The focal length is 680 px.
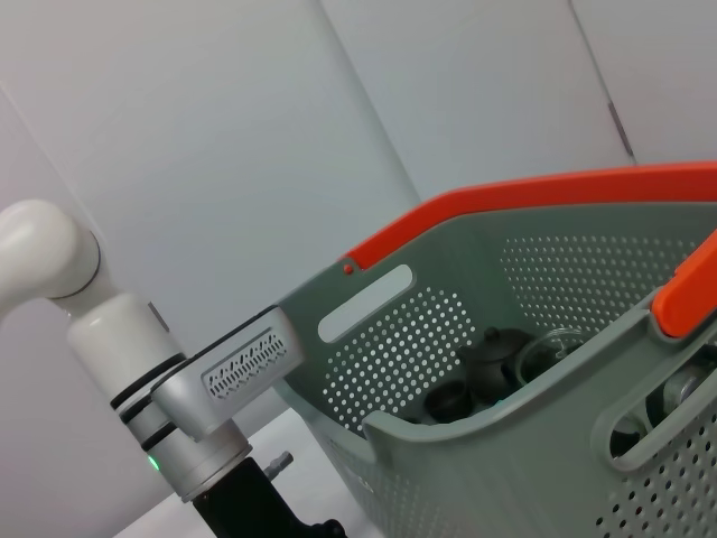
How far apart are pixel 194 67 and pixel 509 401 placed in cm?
62.7

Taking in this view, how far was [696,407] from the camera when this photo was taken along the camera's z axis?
1.059 ft

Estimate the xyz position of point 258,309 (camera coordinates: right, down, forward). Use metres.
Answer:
(-0.135, 0.048, 0.860)

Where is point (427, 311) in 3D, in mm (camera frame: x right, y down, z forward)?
(59, 37, 641)

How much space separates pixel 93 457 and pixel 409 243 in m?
0.476

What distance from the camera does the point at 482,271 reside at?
0.631 meters

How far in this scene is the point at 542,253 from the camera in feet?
1.845

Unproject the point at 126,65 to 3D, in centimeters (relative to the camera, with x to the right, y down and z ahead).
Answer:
(-26.3, -22.7, 75.4)

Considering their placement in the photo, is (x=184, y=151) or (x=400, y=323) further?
(x=184, y=151)

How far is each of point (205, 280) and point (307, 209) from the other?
0.155 meters

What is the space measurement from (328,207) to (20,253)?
49.3 cm

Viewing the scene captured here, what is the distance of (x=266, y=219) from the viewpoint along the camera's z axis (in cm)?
84.4

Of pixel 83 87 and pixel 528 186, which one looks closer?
pixel 528 186

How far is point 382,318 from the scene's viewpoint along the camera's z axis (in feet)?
2.059

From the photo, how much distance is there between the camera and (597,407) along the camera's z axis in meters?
0.302

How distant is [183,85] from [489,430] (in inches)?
24.58

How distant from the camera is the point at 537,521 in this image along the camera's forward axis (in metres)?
0.305

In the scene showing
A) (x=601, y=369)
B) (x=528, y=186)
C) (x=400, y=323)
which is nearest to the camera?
(x=601, y=369)

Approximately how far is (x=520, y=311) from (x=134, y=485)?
1.714ft

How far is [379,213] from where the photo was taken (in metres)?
0.899

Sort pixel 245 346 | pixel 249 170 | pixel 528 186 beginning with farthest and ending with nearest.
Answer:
pixel 249 170, pixel 528 186, pixel 245 346

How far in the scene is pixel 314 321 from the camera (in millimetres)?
597

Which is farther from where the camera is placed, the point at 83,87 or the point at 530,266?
the point at 83,87
